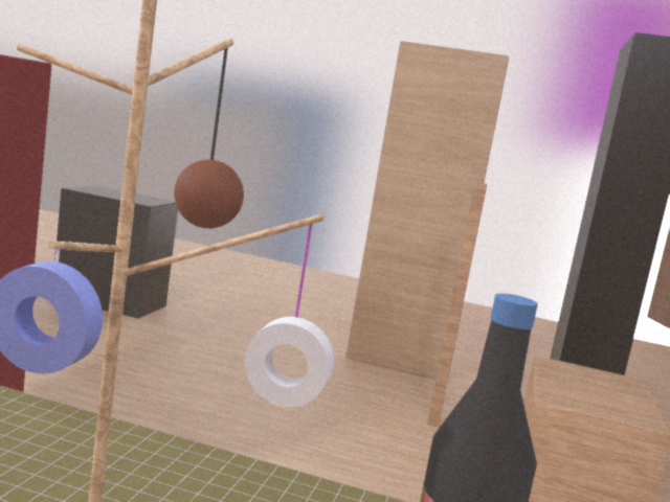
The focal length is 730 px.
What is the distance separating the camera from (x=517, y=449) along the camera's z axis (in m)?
0.502

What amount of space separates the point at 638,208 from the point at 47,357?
248.6 cm

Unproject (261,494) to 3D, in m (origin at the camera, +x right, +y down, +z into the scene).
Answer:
(-0.079, 0.260, 0.777)

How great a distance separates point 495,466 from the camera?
0.495m

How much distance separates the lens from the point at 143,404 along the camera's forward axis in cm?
256.9

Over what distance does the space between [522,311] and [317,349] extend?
0.145 m

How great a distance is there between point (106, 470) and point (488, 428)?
45.7cm

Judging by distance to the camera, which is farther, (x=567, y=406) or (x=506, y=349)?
(x=567, y=406)

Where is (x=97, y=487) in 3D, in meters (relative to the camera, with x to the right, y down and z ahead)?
(-0.192, 0.192, 0.590)

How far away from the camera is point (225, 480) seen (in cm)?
79.3

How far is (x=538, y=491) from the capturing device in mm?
1977

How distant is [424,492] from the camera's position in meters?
0.533

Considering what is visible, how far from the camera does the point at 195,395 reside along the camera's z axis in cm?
271.0

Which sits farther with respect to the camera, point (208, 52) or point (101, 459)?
point (208, 52)

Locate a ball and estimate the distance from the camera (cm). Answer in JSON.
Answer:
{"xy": [208, 194], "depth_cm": 67.0}

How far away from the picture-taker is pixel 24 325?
47.4 centimetres

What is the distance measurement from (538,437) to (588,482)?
0.570 ft

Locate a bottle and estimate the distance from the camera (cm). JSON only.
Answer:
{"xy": [489, 420], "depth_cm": 50.3}

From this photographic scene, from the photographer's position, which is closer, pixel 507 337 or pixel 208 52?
pixel 507 337
